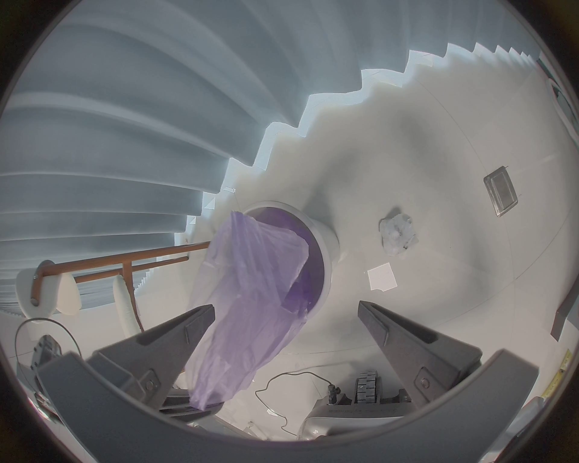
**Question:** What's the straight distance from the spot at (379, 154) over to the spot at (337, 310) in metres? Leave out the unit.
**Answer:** 0.476

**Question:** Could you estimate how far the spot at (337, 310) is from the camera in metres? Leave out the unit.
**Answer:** 0.442

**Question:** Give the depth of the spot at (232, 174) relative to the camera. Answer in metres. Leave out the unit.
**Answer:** 0.618

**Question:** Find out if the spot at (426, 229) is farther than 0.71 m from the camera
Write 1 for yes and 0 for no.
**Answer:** 0

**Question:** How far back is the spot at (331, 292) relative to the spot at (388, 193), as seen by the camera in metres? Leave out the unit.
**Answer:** 0.080

